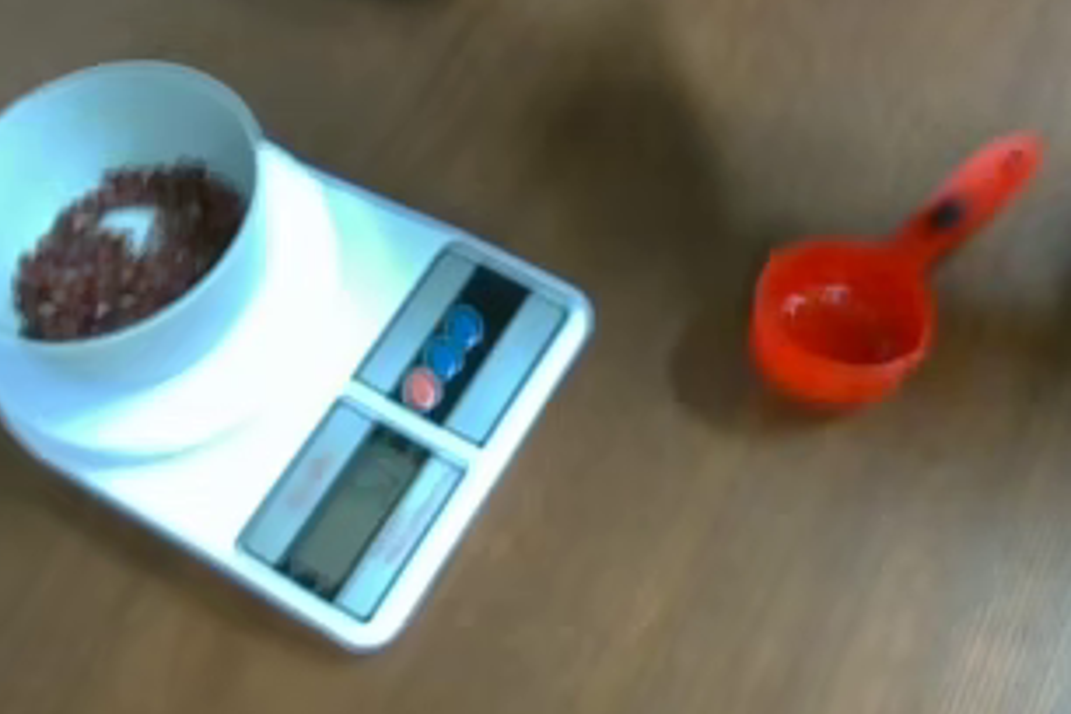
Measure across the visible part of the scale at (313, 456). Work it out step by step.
Physical size ≈ 15.4 cm
Edge pixels: (162, 531), (368, 194)
Size in pixels = √((368 - 162)² + (531 - 194)²) = 395 px
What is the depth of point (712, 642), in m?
0.37
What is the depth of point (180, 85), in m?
0.41
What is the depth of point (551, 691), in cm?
37.4
